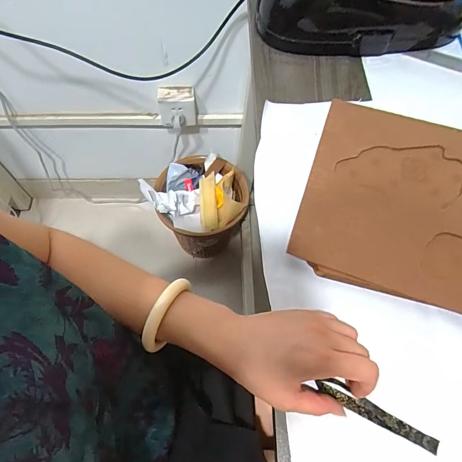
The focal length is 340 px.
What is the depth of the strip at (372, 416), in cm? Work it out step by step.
Edge pixels: (316, 380), (438, 449)
Physical size ~ 13.0 cm
Size in pixels = sqrt((438 - 316)**2 + (449 - 380)**2) = 140 px
Distance = focal length * physical size / size in pixels = 340 * 13.0 / 140 = 31.6 cm
